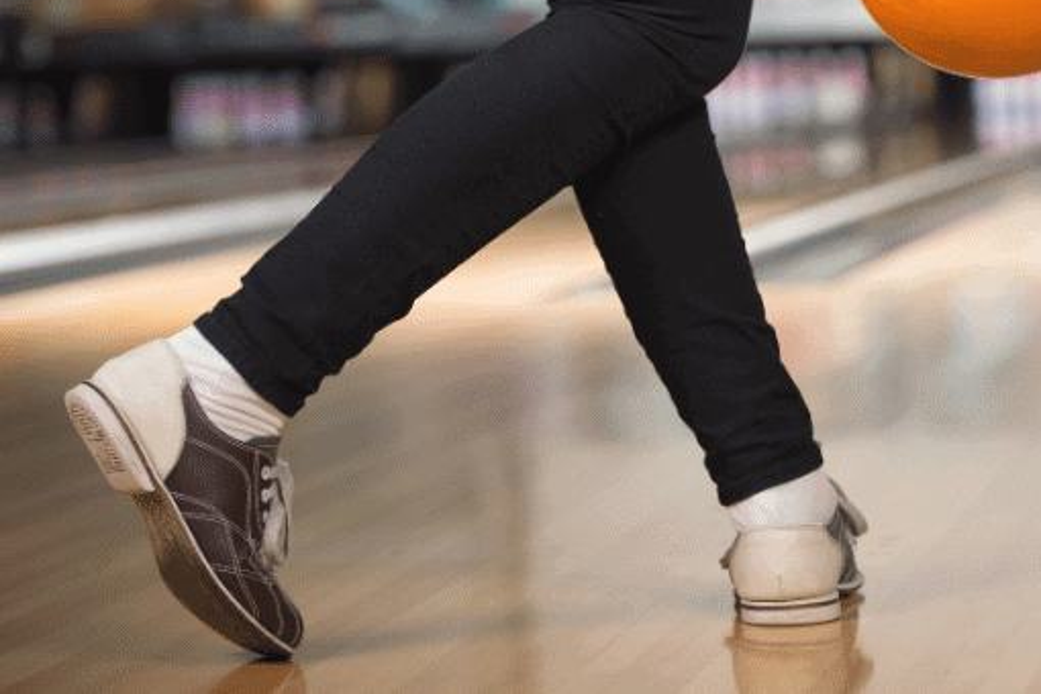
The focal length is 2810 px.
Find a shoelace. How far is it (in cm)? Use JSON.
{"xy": [276, 513], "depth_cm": 198.2}
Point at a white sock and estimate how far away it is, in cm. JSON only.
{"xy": [223, 388], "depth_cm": 192.0}
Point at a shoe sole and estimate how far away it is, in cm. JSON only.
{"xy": [164, 523], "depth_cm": 191.7}
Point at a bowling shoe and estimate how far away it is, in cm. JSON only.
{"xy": [194, 494], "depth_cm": 191.7}
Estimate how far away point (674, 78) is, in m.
1.987
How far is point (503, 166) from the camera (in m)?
1.932
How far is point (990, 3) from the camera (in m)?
2.064
